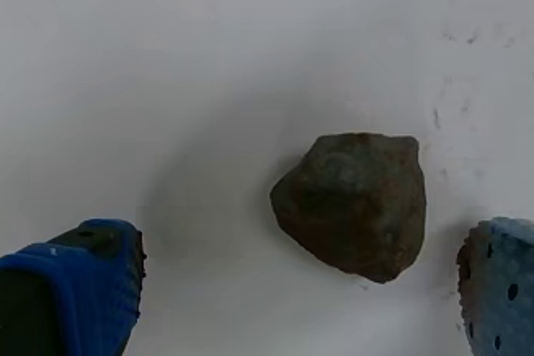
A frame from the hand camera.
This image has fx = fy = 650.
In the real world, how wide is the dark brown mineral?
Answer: Approximately 2.6 cm.
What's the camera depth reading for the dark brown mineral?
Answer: Approximately 9.9 cm.
